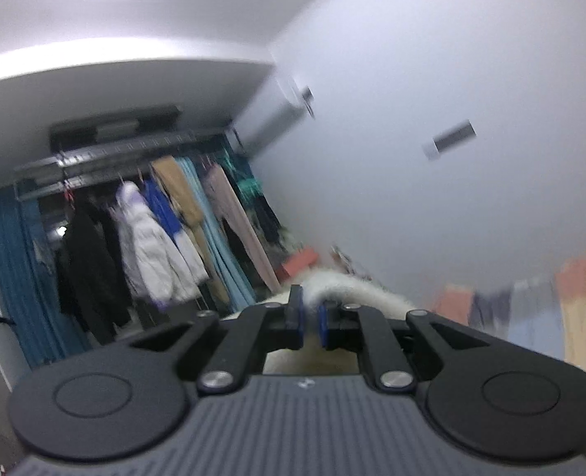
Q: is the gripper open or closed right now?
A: can't tell for sure, fingertips are hidden by pale cloth
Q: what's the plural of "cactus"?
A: cacti or cactuses
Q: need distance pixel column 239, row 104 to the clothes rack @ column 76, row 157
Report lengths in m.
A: 1.5 metres
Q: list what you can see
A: hanging clothes, a rack, pale fabric, white walls, black gripper parts
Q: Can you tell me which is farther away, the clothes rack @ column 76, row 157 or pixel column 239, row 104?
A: pixel column 239, row 104
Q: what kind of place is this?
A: indoor room with plain pale walls
